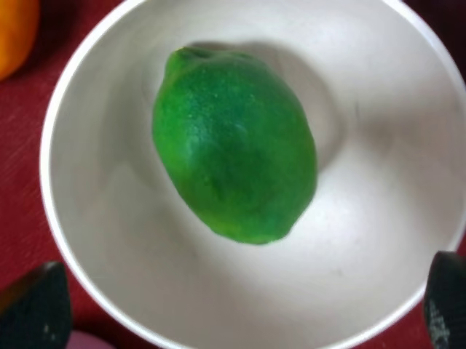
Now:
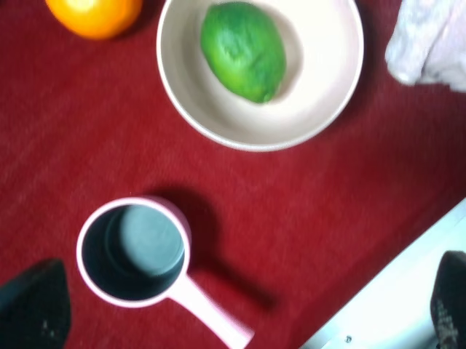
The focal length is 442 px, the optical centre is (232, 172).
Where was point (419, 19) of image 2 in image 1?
out of view
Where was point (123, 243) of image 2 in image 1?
out of view
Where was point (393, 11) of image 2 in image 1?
out of view
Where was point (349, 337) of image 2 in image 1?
out of view
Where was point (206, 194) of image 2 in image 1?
hidden
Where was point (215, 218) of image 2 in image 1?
out of view
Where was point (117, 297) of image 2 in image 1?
out of view
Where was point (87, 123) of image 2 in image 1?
out of view
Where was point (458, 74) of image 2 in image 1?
out of view
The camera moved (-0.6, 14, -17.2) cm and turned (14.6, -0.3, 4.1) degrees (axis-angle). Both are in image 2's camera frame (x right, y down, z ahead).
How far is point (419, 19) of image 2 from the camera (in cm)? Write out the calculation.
In image 1: out of view, so can't triangulate
Estimated depth ≈ 30.8 cm
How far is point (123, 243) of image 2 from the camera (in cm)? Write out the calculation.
In image 1: out of view, so can't triangulate
Estimated depth ≈ 40.1 cm
